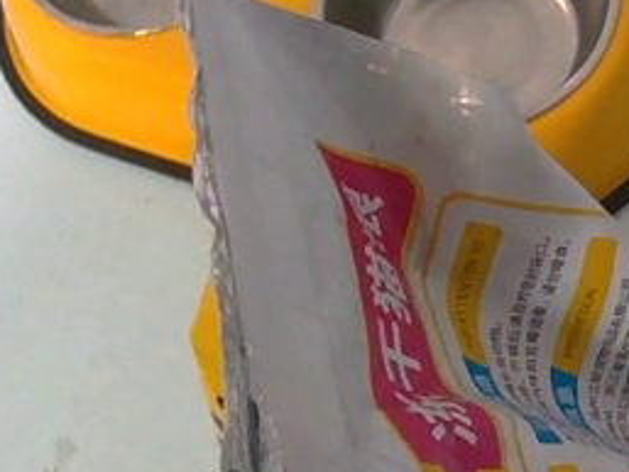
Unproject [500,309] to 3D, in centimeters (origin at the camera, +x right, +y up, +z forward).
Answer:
(4.8, -1.8, 26.8)

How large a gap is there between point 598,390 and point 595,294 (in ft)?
0.10

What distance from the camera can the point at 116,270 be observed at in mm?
542

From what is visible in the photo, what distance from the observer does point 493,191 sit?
0.852ft

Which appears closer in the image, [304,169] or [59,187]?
[304,169]

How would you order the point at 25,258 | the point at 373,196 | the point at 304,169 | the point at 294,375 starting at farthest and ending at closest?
1. the point at 25,258
2. the point at 373,196
3. the point at 304,169
4. the point at 294,375

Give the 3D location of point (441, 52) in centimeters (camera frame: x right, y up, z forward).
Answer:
(6.3, 8.8, 52.1)

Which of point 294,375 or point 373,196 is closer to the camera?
point 294,375

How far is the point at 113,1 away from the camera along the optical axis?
598 millimetres

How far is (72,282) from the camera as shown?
0.55 m

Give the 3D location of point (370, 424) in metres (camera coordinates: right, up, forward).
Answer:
(0.011, -0.036, 0.205)

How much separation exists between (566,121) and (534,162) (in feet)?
0.66

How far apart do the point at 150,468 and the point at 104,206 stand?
0.447 ft

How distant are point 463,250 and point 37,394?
32.0cm

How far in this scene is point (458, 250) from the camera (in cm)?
26.2

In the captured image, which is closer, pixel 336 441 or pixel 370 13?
pixel 336 441

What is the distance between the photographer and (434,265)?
0.858 ft

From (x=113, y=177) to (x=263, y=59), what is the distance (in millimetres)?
338

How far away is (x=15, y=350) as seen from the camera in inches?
21.36

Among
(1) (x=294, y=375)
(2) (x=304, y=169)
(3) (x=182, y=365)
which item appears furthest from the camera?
(3) (x=182, y=365)

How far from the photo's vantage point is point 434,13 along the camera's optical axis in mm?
528

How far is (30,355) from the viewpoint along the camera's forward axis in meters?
0.54
